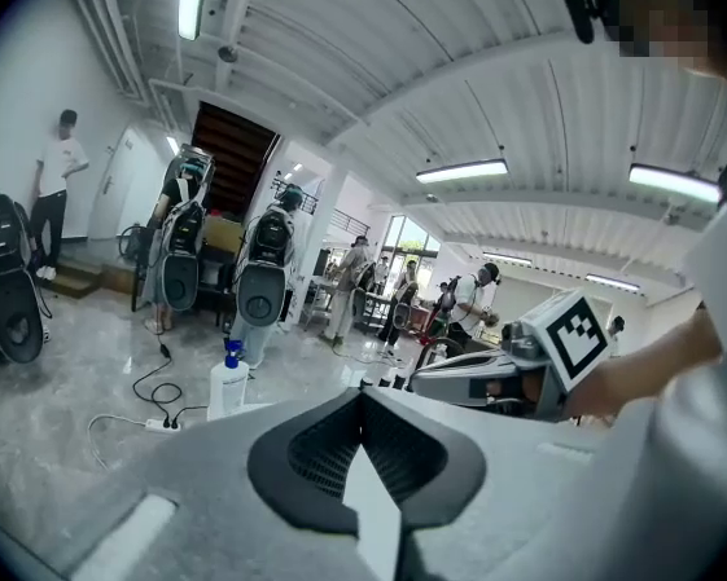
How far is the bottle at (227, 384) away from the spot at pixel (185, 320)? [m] About 2.13 meters, straight-line.
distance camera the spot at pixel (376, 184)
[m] The spot at pixel (376, 184) sits about 3.28 meters away.
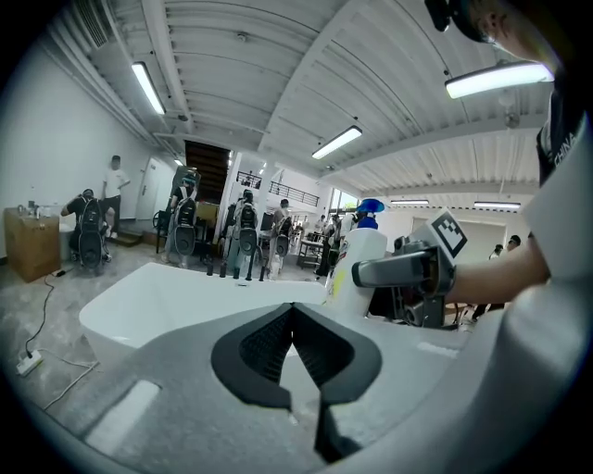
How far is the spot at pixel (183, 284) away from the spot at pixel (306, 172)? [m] About 3.80 meters, straight-line.
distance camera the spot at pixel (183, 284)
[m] The spot at pixel (183, 284) sits about 0.71 meters away.
